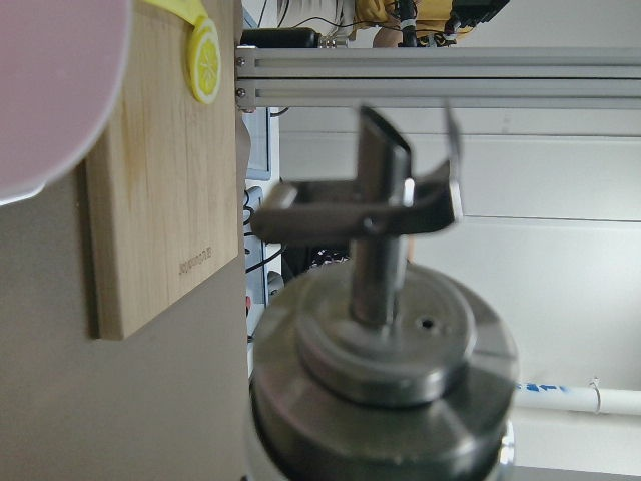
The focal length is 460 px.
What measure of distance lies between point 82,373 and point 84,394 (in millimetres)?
14

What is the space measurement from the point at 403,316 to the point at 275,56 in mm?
426

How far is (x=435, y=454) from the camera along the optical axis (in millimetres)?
131

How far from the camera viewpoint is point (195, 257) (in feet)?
1.31

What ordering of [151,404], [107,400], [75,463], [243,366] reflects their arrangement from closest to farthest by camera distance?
[75,463], [107,400], [151,404], [243,366]

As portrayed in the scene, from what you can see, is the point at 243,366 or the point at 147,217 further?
the point at 243,366

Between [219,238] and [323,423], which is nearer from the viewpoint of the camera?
[323,423]

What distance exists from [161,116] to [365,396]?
0.863ft

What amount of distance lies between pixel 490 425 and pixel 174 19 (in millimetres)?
337

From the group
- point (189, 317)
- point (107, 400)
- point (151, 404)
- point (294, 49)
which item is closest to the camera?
point (107, 400)

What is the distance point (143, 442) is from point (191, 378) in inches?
3.68

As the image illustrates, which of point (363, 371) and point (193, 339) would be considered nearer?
point (363, 371)

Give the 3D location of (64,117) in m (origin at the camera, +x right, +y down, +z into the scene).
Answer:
(-0.043, -0.020, 0.077)

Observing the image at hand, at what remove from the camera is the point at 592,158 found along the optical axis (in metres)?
2.31

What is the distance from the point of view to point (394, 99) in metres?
0.51

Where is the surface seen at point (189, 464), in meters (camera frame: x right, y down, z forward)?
(-0.129, 0.220, 0.451)

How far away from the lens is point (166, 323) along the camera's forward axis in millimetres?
387

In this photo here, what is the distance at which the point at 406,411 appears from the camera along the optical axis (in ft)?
0.46

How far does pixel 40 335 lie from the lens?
0.24 m

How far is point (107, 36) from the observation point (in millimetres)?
83

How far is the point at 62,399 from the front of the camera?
0.853 ft

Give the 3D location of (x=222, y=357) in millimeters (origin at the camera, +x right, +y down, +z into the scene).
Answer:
(-114, 137, 535)

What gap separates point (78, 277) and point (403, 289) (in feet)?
0.65
